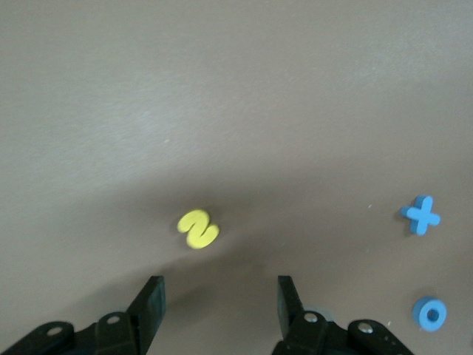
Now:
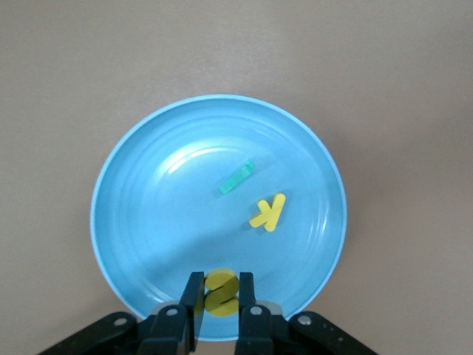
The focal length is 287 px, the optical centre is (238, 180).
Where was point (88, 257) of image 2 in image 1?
out of view
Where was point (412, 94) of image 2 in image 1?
[35, 311]
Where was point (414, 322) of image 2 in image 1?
out of view
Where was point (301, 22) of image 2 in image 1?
out of view
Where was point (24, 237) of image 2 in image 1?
out of view
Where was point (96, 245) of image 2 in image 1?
out of view
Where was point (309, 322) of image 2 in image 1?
on the gripper
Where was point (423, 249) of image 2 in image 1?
out of view
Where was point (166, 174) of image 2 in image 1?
out of view
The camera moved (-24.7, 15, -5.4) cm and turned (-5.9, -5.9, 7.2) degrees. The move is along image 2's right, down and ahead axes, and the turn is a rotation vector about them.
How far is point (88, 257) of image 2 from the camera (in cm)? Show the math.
Match in image 1: out of view, so can't triangulate
Depth by eye ≈ 23.8 cm
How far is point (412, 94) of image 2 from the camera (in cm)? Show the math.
Match in image 1: (35, 311)
Lens distortion: small
Corrected for the turn = (35, 311) rotated by (5.9, 5.9, -7.2) degrees = (98, 290)
Shift in x = 98 - 412 = -314 px
Pixels from centre = 98 - 238 = -140 px
Depth = (focal length · move right - pixels from centre · move ahead) / shift = (287 · (-24.7) - (-140) · (-5.4)) / (-314) = (-7088.9 - 756) / (-314) = -7844.9 / (-314) = 25.0 cm
